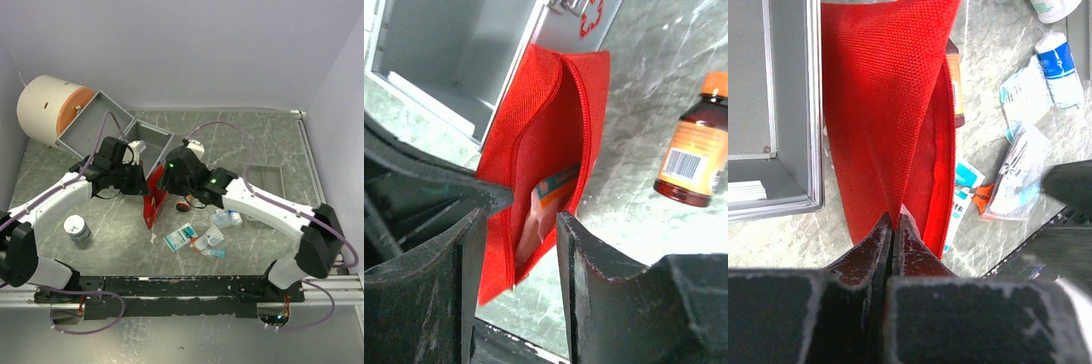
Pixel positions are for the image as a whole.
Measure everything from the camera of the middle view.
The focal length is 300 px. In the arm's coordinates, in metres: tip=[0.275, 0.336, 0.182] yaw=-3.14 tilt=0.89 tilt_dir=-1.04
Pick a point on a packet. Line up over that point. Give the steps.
Packet: pixel (551, 190)
Where the gripper would land: (620, 176)
Error right in the picture ≈ -0.027 m
Error up in the picture ≈ -0.002 m
Picture right, in the arm's axes = (cos(yaw), sin(yaw)) = (cos(-3.14), sin(-3.14)) = (-1.000, -0.002)
Picture up, in the arm's axes = (-sin(yaw), cos(yaw)) = (0.002, -1.000)
Move = error right × picture right + error up × picture up = -0.027 × (-1.000, -0.002) + (-0.002) × (0.002, -1.000) = (0.027, 0.002) m
Target = tip + move = (0.275, 0.336) + (0.027, 0.002) = (0.302, 0.338) m
Distance to move = √(0.027² + 0.002²) = 0.027 m
Already lined up (within 0.02 m)? 0.027 ≥ 0.02, so no
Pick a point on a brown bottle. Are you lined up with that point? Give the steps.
Brown bottle: pixel (698, 148)
Where the gripper would land: (620, 176)
Error right in the picture ≈ 0.067 m
Error up in the picture ≈ 0.031 m
Picture right, in the arm's axes = (cos(yaw), sin(yaw)) = (cos(-3.14), sin(-3.14)) = (-1.000, -0.002)
Picture up, in the arm's axes = (-sin(yaw), cos(yaw)) = (0.002, -1.000)
Move = error right × picture right + error up × picture up = 0.067 × (-1.000, -0.002) + 0.031 × (0.002, -1.000) = (-0.067, -0.031) m
Target = tip + move = (0.275, 0.336) + (-0.067, -0.031) = (0.208, 0.305) m
Distance to move = √((-0.067)² + (-0.031)²) = 0.074 m
Lined up (within 0.02 m)? 0.074 ≥ 0.02, so no
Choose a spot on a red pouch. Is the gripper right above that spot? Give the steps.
Red pouch: pixel (546, 106)
Where the gripper would land: (620, 176)
Error right in the picture ≈ -0.006 m
Error up in the picture ≈ 0.056 m
Picture right, in the arm's axes = (cos(yaw), sin(yaw)) = (cos(-3.14), sin(-3.14)) = (-1.000, -0.002)
Picture up, in the arm's axes = (-sin(yaw), cos(yaw)) = (0.002, -1.000)
Move = error right × picture right + error up × picture up = -0.006 × (-1.000, -0.002) + 0.056 × (0.002, -1.000) = (0.006, -0.056) m
Target = tip + move = (0.275, 0.336) + (0.006, -0.056) = (0.281, 0.280) m
Distance to move = √(0.006² + (-0.056)²) = 0.056 m
Lined up (within 0.02 m)? 0.056 ≥ 0.02, so no
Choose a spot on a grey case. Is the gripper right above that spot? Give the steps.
Grey case: pixel (455, 53)
Where the gripper would land: (620, 176)
Error right in the picture ≈ -0.191 m
Error up in the picture ≈ 0.135 m
Picture right, in the arm's axes = (cos(yaw), sin(yaw)) = (cos(-3.14), sin(-3.14)) = (-1.000, -0.002)
Picture up, in the arm's axes = (-sin(yaw), cos(yaw)) = (0.002, -1.000)
Move = error right × picture right + error up × picture up = -0.191 × (-1.000, -0.002) + 0.135 × (0.002, -1.000) = (0.191, -0.135) m
Target = tip + move = (0.275, 0.336) + (0.191, -0.135) = (0.466, 0.201) m
Distance to move = √(0.191² + (-0.135)²) = 0.234 m
Lined up (within 0.02 m)? 0.234 ≥ 0.02, so no
